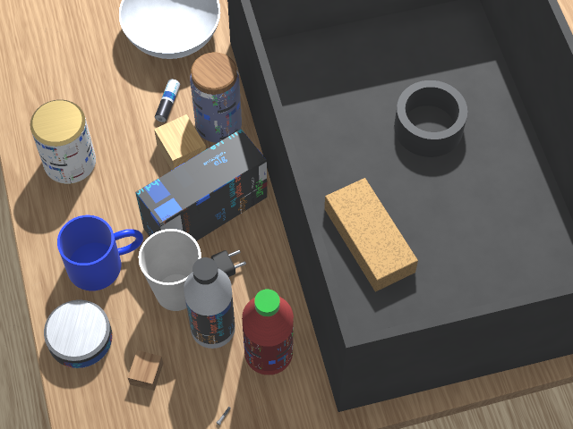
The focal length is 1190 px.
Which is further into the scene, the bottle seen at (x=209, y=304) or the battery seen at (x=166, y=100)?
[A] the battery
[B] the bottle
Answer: A
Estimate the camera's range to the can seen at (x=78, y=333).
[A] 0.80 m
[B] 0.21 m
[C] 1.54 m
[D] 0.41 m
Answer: C
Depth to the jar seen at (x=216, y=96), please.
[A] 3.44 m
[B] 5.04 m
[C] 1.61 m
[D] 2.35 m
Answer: C
